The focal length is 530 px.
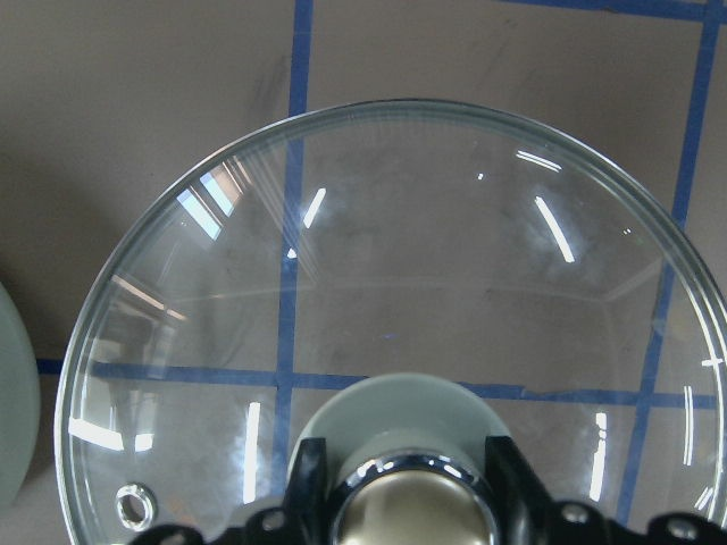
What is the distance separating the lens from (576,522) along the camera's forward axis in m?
0.106

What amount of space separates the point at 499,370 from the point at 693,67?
21.5cm

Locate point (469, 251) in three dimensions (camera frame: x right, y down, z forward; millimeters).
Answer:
(56, -10, 297)

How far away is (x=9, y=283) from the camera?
0.311m

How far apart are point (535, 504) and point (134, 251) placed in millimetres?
161

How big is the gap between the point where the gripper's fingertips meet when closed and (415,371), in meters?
0.169

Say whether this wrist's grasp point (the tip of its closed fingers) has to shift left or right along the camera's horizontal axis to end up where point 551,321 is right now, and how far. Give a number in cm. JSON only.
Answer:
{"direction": "right", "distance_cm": 10.3}

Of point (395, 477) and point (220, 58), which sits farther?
point (220, 58)

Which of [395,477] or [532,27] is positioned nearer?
[395,477]

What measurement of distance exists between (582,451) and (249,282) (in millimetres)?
244

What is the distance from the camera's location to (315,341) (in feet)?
1.060

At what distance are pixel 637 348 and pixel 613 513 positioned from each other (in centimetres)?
11.8

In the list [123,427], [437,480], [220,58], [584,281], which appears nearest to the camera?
[437,480]

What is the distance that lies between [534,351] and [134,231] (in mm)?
245

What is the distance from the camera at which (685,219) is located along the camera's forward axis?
324mm

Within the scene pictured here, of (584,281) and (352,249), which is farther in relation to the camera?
(584,281)

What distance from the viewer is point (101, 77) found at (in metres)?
0.293

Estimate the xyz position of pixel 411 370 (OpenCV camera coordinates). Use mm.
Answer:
(26, 64, 329)

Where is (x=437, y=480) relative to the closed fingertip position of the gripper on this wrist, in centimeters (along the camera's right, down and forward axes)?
(0.5, -1.0, -3.6)

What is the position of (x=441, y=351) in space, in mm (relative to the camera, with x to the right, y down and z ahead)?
(44, 52, 329)

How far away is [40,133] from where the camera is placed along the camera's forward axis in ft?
0.974

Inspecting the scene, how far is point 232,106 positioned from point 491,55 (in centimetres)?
15.1

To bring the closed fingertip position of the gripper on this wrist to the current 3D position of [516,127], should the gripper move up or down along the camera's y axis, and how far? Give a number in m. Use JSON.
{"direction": "up", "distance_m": 0.112}

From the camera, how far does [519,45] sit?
0.986ft

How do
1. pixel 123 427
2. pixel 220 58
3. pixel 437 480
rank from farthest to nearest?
1. pixel 220 58
2. pixel 123 427
3. pixel 437 480

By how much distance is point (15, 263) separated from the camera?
1.015 ft

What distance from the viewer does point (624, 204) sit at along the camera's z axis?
197 millimetres
